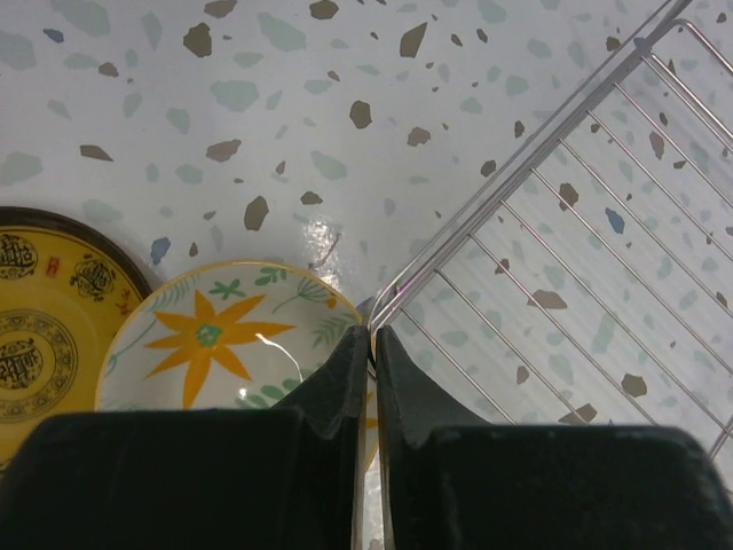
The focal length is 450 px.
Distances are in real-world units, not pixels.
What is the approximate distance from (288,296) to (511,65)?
0.752 ft

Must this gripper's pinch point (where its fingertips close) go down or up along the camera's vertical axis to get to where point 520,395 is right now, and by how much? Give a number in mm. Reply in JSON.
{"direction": "down", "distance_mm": 52}

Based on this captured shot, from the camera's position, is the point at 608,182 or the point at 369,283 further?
the point at 608,182

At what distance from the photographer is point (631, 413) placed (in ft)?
0.941

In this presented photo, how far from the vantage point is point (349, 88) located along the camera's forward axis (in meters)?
0.285

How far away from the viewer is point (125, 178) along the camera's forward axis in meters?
0.251

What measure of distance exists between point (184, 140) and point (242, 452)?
26.7 cm

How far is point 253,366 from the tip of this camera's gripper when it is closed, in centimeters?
11.1

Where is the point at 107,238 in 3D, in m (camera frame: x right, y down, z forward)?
(-0.136, -0.022, 0.225)

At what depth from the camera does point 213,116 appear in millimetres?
266

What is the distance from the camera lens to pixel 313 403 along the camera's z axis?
8.4 cm

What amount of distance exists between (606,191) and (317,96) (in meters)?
0.205

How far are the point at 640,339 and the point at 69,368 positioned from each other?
33.9cm

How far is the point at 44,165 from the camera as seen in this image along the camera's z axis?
244 millimetres

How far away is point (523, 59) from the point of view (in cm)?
31.4

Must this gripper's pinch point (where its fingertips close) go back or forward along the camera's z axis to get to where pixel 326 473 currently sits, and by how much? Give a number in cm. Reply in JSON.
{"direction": "back", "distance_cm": 10.2}

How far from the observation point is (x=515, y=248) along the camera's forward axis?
0.950ft

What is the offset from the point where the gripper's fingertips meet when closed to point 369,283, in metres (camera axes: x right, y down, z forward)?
(-0.002, -0.017, 0.118)

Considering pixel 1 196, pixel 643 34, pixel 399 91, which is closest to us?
pixel 1 196

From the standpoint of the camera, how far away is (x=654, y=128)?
1.072 ft

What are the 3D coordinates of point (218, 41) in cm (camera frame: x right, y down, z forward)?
(-9.7, -14.7, 27.4)

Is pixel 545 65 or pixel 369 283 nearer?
pixel 369 283

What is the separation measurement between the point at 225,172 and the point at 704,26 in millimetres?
386

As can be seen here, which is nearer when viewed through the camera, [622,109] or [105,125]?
[105,125]

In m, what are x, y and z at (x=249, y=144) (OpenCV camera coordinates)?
(-0.075, -0.081, 0.267)

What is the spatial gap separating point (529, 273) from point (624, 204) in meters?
0.092

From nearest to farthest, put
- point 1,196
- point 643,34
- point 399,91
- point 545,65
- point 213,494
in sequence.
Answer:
point 213,494 → point 1,196 → point 399,91 → point 545,65 → point 643,34
